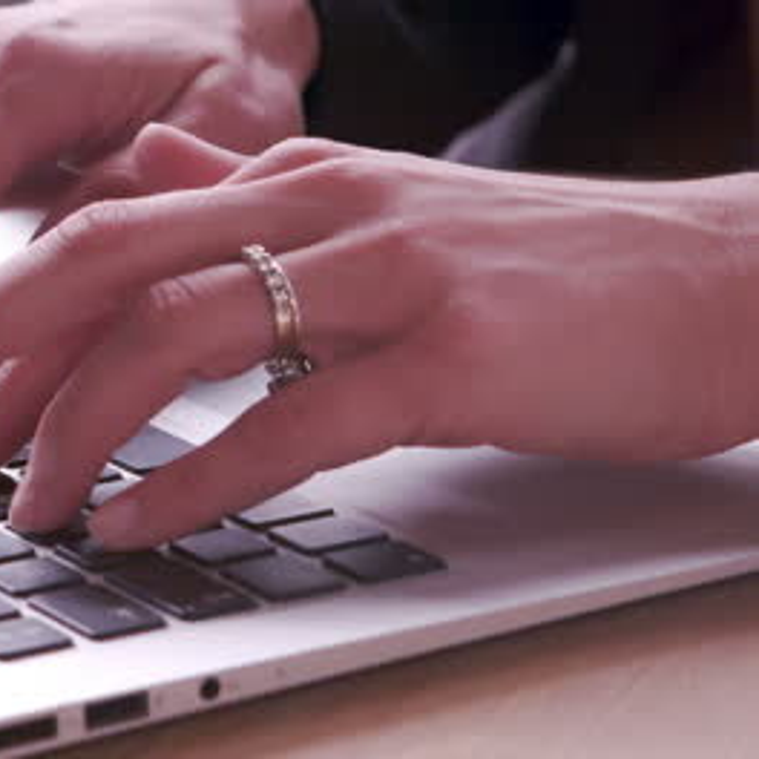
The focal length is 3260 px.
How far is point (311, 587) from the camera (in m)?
0.538
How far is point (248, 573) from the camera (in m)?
0.546
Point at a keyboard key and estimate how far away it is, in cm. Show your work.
Pixel: (179, 590)
Edges: (110, 573), (251, 608)
Apparent size = √((251 − 110)² + (608 − 573)²) = 145 px
Real size ≈ 2.4 cm
Depth = focal length × real size / apparent size = 3260 × 2.4 / 145 = 54.0 cm
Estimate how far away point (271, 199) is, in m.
0.592
